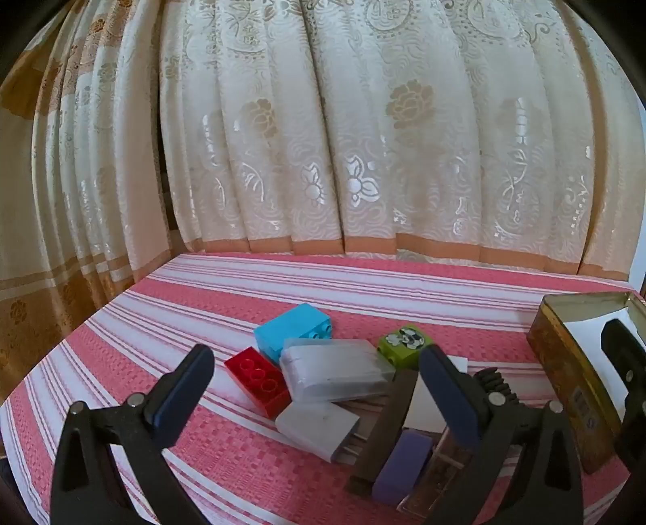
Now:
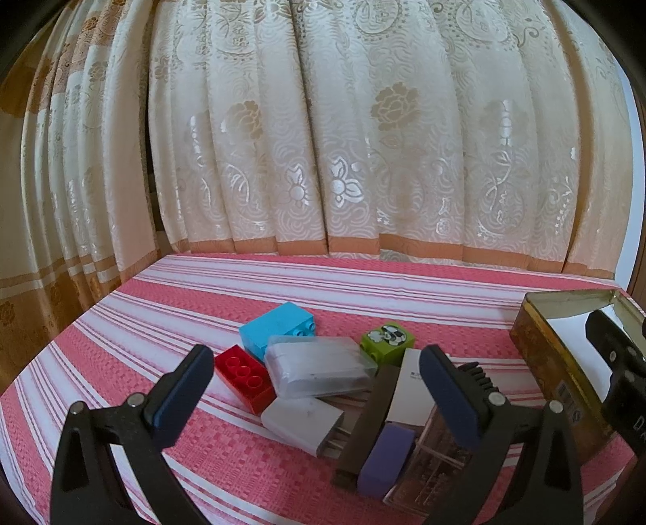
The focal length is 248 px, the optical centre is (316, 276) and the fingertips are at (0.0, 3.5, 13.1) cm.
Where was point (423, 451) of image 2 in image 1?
[440, 459]
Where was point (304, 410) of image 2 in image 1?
[319, 414]
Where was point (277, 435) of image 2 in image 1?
[291, 439]
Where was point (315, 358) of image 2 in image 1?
[332, 361]
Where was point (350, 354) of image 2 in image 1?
[367, 358]
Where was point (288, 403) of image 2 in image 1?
[303, 407]
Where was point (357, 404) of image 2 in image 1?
[375, 408]
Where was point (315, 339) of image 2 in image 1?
[331, 341]
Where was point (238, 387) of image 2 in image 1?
[252, 390]
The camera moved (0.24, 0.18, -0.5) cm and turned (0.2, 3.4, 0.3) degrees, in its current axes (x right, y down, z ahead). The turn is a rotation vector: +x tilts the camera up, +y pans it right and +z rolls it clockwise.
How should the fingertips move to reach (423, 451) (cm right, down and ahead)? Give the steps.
Same point in image 1: (440, 459)
Lens distortion: too large to triangulate
Depth by eye ~ 9.9 cm
Right of the camera ~ 5.8 cm
Down from the camera ~ 9.4 cm
From the fingertips = (right, down, depth) - fingertips = (5.8, 9.4, 9.9) - (0.0, 3.5, 13.1) = (5.8, 5.9, -3.2) cm
Between the fingers? no
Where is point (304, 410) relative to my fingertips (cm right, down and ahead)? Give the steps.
Same point in image 1: (319, 414)
Lens distortion: too large to triangulate
Depth by eye ~ 15.2 cm
Right of the camera ~ -0.8 cm
Down from the camera ~ 9.2 cm
From the fingertips = (right, down, depth) - fingertips = (-0.8, 9.2, 15.2) - (0.0, 3.5, 13.1) = (-0.8, 5.7, 2.1) cm
Between the fingers? no
